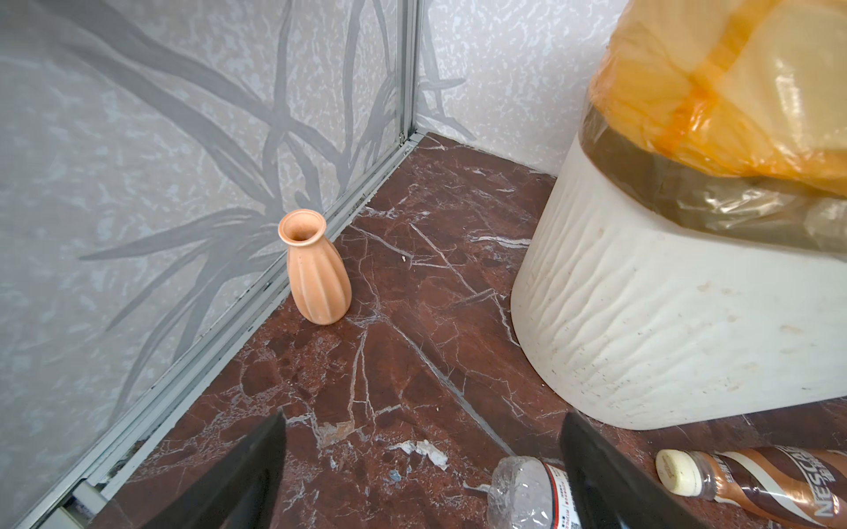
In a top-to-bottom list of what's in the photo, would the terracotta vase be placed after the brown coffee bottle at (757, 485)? No
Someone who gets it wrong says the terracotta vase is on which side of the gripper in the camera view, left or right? Right
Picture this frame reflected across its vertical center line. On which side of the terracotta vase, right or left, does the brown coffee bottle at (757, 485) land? Left
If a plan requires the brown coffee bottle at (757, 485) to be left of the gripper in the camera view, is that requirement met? No
